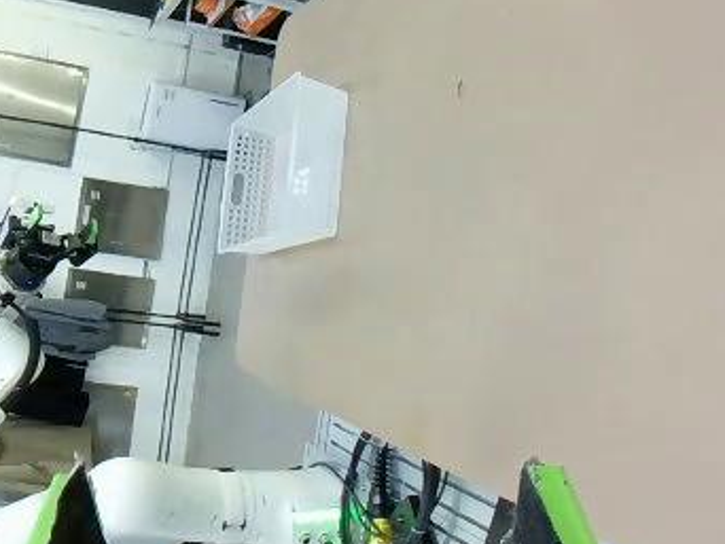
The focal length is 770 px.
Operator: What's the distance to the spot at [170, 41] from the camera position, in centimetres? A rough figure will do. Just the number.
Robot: 413
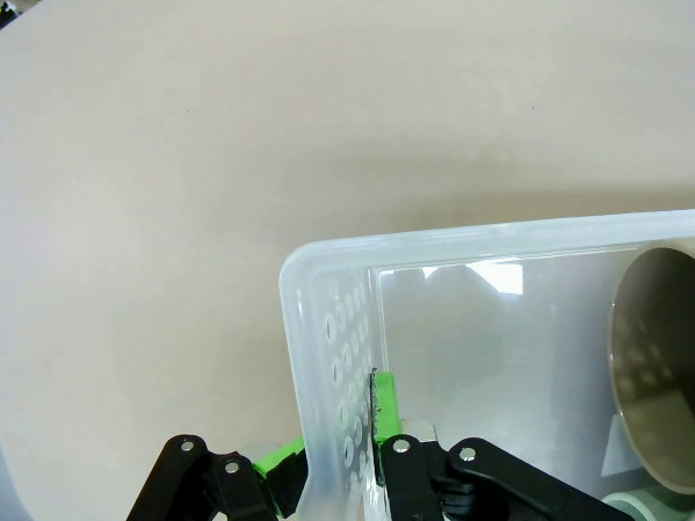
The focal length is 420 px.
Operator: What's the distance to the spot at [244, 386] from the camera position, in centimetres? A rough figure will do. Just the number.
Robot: 22
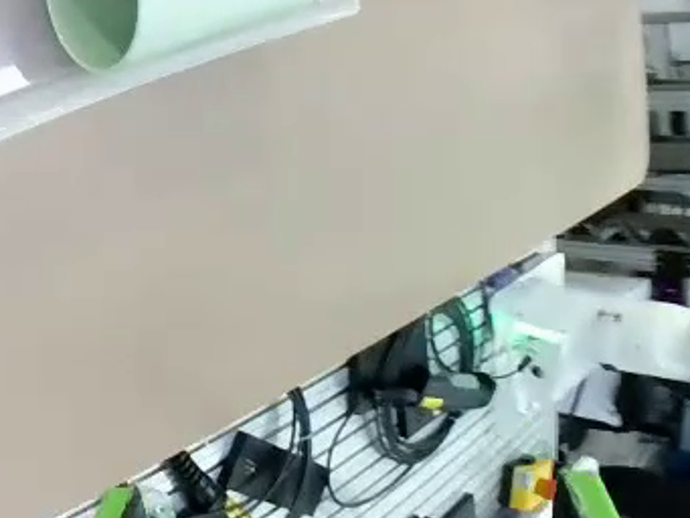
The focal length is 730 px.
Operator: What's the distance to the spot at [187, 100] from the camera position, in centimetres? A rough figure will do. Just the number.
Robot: 51
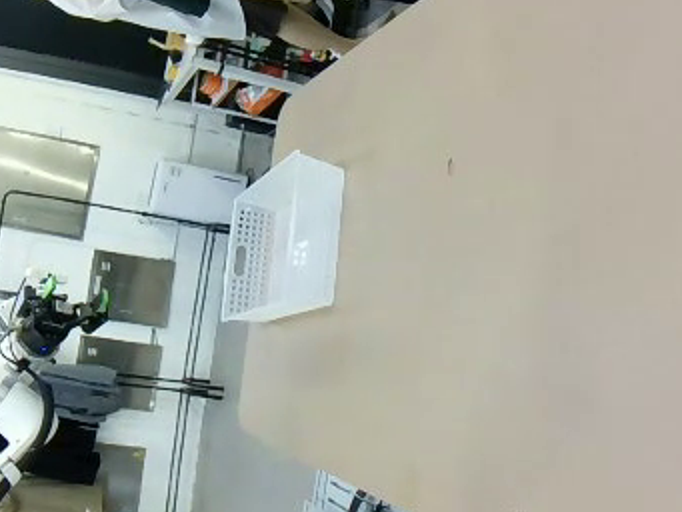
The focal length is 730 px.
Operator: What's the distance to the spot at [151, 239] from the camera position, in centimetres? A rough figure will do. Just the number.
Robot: 416
